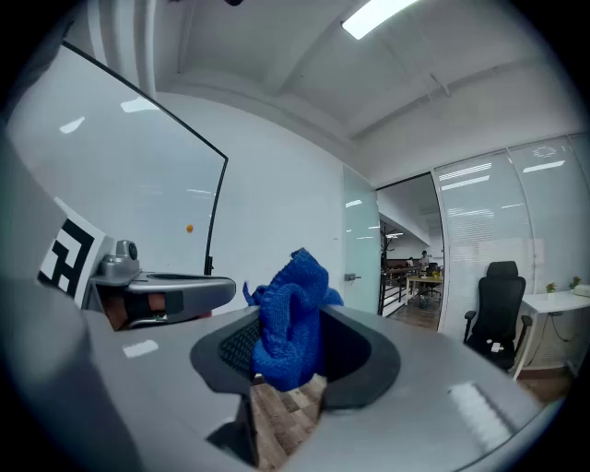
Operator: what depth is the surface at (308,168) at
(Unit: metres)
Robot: 1.428 metres or so.
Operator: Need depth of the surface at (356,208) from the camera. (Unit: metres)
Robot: Maybe 1.764 metres.
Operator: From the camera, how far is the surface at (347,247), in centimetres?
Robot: About 156.1 centimetres from the camera.
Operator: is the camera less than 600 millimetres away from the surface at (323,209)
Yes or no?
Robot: No
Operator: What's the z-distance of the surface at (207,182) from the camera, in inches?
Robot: It's roughly 24.5 inches from the lens.
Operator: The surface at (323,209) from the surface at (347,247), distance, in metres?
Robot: Roughly 0.525 metres.
